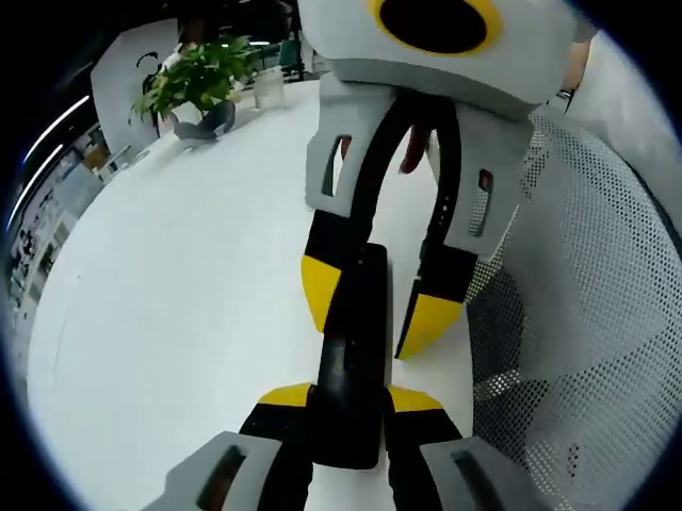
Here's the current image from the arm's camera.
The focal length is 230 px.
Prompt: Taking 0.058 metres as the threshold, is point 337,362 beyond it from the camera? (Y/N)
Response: Y.

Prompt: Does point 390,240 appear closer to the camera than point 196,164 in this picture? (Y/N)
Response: Y.

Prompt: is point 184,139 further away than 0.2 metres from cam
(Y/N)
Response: Y.

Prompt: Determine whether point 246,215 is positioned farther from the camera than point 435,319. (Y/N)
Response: Y.

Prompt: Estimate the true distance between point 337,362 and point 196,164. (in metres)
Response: 0.439

